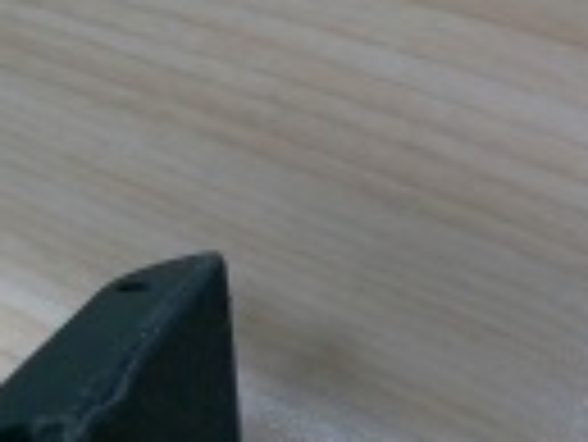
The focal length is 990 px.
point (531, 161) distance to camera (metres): 0.119
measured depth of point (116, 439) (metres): 0.071
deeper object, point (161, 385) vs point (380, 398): point (380, 398)
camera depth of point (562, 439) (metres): 0.100
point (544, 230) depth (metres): 0.114
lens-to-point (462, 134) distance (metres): 0.123
